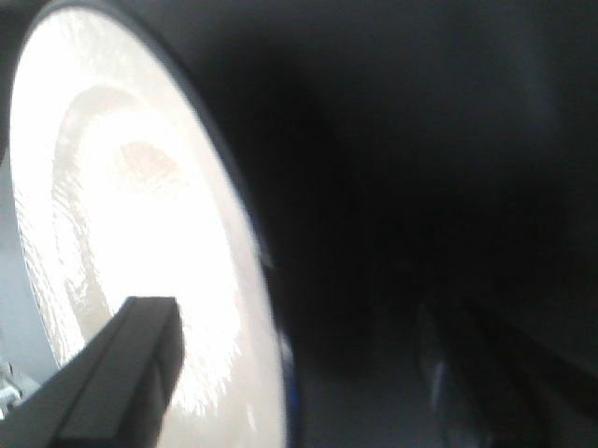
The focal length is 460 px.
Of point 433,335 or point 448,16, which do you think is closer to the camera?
point 433,335

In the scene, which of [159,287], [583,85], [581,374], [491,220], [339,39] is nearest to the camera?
[581,374]

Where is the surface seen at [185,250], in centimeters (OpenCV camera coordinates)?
(-4.4, 1.6, 18.3)

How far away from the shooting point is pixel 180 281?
0.622ft

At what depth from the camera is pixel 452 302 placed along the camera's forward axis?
0.103 meters

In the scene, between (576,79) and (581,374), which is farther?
(576,79)

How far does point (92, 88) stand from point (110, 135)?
0.020m

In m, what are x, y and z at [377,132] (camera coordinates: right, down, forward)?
(0.024, -0.023, 0.137)

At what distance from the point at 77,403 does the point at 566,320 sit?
4.11 inches

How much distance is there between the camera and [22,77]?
0.659 feet

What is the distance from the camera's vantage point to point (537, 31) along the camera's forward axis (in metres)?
0.103

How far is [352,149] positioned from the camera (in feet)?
0.475

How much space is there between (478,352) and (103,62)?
14.8 centimetres

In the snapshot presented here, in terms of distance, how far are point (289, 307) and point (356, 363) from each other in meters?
0.033

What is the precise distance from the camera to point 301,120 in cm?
15.7

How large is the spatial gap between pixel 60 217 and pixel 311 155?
0.149m

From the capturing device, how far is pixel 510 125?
0.362 ft

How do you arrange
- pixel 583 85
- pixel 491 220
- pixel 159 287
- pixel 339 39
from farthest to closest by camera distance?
1. pixel 159 287
2. pixel 339 39
3. pixel 491 220
4. pixel 583 85

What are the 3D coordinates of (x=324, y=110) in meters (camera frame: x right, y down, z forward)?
(0.009, -0.032, 0.149)

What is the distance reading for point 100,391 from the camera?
0.072m

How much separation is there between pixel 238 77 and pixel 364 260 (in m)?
0.083

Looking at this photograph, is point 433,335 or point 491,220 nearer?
point 433,335

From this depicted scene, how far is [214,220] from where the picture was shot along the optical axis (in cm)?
17.0
